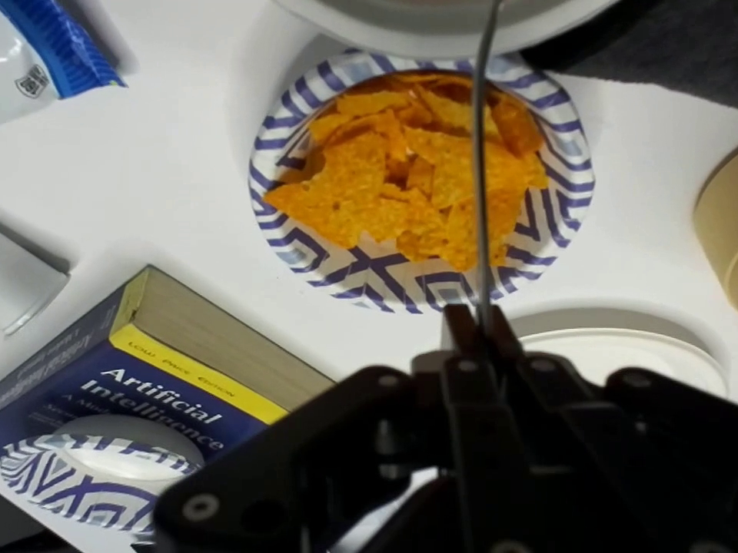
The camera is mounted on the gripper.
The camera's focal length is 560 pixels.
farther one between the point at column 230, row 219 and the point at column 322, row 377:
the point at column 322, row 377
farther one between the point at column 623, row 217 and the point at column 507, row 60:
the point at column 623, row 217
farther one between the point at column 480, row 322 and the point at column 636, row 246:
the point at column 636, row 246
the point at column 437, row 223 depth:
27.9 cm
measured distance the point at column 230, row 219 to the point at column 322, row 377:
15.4 cm
